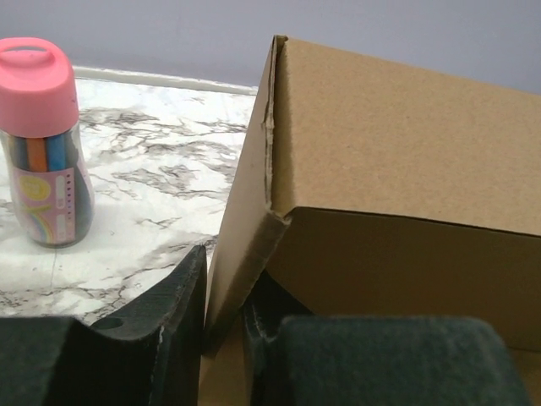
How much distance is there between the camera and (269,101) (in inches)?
3.56

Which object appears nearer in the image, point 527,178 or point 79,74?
point 527,178

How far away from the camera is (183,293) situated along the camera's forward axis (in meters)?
0.092

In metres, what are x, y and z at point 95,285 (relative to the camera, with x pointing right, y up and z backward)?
(-0.115, -0.054, -0.229)

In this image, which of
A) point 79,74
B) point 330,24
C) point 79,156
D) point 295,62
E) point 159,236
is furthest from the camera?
point 330,24

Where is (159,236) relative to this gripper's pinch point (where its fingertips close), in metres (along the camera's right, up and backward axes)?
(-0.065, -0.005, -0.124)

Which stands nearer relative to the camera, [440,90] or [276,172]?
[276,172]

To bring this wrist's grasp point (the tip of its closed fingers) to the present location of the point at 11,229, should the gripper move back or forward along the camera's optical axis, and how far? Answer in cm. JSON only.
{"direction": "forward", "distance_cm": 9.4}

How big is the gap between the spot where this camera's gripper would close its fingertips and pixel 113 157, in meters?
0.220

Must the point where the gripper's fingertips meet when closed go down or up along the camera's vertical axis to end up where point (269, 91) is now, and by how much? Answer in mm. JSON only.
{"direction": "up", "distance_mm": 48}

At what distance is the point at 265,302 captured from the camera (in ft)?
0.288

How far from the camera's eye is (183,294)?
92 millimetres

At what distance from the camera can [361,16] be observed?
0.469 m

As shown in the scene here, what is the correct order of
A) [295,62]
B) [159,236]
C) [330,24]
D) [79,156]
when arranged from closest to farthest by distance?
[295,62] < [79,156] < [159,236] < [330,24]

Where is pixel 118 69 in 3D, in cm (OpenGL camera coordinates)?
(-19.0, 16.7, -44.5)

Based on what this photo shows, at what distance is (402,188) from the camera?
8.4 cm

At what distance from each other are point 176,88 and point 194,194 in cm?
18.5

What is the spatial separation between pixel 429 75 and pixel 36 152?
190mm

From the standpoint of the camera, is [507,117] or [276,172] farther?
[507,117]

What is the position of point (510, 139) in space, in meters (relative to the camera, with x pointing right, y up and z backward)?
(0.068, 0.018, -0.109)

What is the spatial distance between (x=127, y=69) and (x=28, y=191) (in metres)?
0.294

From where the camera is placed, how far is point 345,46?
1.618ft

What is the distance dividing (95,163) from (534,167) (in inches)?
12.03

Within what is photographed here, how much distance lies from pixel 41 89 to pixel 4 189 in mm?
144

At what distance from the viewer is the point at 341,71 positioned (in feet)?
0.336

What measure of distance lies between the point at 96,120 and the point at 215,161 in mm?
128

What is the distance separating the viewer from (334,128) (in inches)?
3.42
